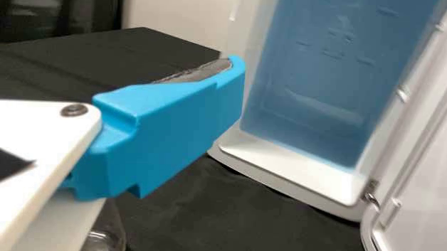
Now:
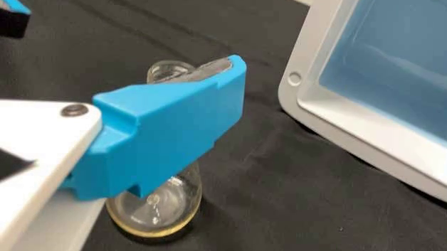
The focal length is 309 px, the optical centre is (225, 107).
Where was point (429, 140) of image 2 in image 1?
[333, 168]
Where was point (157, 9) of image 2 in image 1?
[90, 72]
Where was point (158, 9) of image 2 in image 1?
[91, 72]
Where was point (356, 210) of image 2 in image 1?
[272, 238]
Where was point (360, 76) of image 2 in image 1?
[277, 118]
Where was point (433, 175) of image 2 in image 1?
[335, 198]
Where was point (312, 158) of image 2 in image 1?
[235, 197]
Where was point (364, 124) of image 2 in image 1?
[278, 160]
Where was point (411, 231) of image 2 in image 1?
[320, 250]
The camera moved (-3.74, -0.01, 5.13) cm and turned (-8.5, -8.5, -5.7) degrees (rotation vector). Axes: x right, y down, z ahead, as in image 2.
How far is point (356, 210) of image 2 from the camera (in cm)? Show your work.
Same point in image 1: (272, 238)
Lens distortion: small
With the camera's turn undone = (272, 238) rotated by (8.5, 8.5, 5.7) degrees = (306, 196)
Disparity in x = 306 − 356 = -50 px
Pixels from centre = 306 − 225 = 81 px
Depth = (focal length × move right − pixels from centre × move ahead) / disparity = (309 × (-3.74) − 81 × 5.13) / (-50) = (-1155.66 − 415.53) / (-50) = -1571.19 / (-50) = 31.4 cm
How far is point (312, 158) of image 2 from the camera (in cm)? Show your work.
Same point in image 1: (235, 197)
Lens distortion: small
With the camera's turn undone = (235, 197) rotated by (8.5, 8.5, 5.7) degrees = (274, 153)
Disparity in x = 274 − 312 = -38 px
Pixels from centre = 274 − 225 = 49 px
Depth = (focal length × move right − pixels from centre × move ahead) / disparity = (309 × (-3.74) − 49 × 5.13) / (-38) = (-1155.66 − 251.37) / (-38) = -1407.03 / (-38) = 37.0 cm
